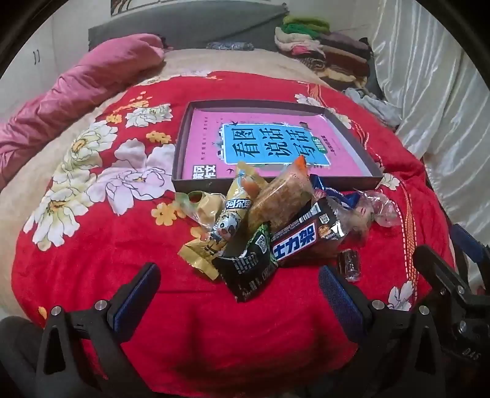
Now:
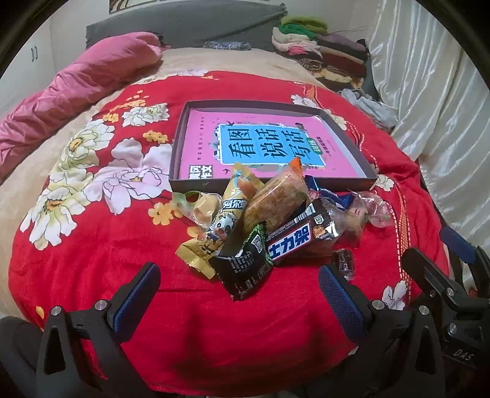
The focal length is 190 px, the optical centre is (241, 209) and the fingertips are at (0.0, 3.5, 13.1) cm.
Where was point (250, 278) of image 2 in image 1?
[254, 279]
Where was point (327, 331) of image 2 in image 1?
[331, 332]
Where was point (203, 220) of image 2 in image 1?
[206, 220]
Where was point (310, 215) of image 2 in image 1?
[316, 215]
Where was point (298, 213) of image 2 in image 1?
[303, 213]
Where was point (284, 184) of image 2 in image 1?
[288, 183]
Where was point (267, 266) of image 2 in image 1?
[272, 267]
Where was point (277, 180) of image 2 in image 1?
[281, 179]
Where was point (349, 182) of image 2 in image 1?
[354, 181]
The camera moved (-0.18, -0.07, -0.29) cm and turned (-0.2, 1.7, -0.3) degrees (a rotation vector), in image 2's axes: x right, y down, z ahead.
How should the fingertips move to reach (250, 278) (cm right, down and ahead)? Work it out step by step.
Match in image 1: (254, 279)
Lens distortion: small
Without the rotation = (254, 279) rotated by (0.2, -1.7, 0.3) degrees = (248, 278)
Disparity in x = 248 − 250 = -2 px, too small to triangulate
Depth by eye ≈ 15.8 cm
Right of the camera ≈ 0.8 cm
Down from the camera ≈ 6.0 cm
From the fingertips = (right, down, depth) − fingertips = (0.8, 6.0, 15.8) − (0.0, 3.5, 13.1) = (0.8, 2.5, 2.7) cm
Between the fingers? no
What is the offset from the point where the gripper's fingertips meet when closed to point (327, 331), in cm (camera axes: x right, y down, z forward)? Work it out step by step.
Match in image 1: (331, 332)
Lens distortion: too large to triangulate
Depth by eye ≈ 15.0 cm
Right of the camera ≈ 8.9 cm
Down from the camera ≈ 12.4 cm
From the fingertips = (right, down, depth) − fingertips = (8.9, 12.4, 15.0) − (0.0, 3.5, 13.1) = (8.9, 8.9, 1.9) cm
Between the fingers? no
